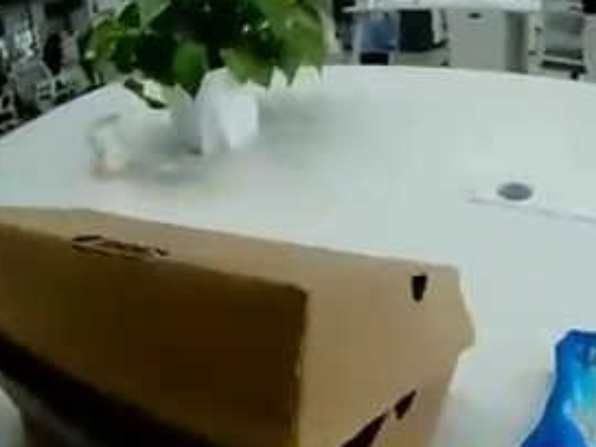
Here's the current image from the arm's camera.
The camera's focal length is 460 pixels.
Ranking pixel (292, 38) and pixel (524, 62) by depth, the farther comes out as pixel (524, 62).
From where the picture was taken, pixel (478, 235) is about 400 millimetres away.
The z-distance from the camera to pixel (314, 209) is 494 millimetres.
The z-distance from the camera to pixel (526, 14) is 2703 millimetres.
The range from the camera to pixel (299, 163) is 614 millimetres.
